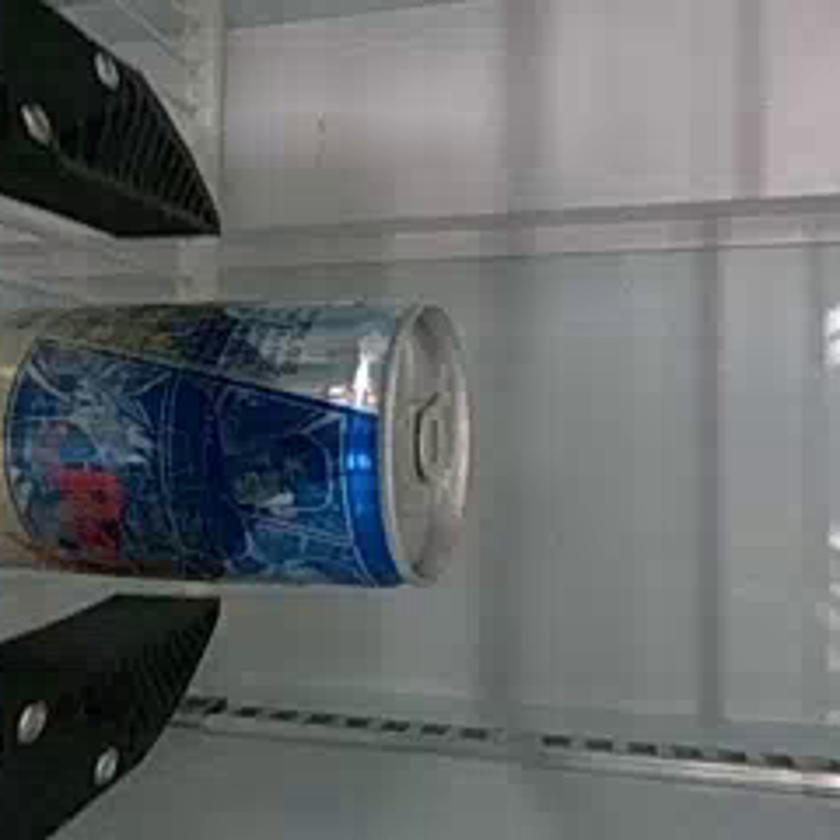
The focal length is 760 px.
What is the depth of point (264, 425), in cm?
11.9
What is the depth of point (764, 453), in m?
0.276
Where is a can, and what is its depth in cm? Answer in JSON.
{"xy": [225, 442], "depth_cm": 12.0}
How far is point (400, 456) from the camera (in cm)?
12.3
